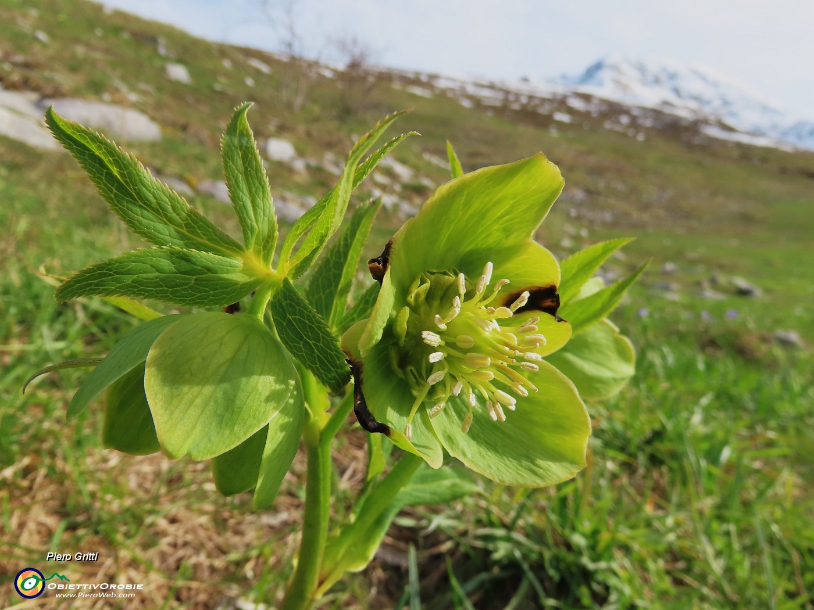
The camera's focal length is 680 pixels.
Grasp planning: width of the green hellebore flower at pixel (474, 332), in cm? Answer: ~5.1cm
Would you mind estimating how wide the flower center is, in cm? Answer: ~2.7cm
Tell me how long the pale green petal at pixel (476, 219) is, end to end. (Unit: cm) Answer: ~3.2cm
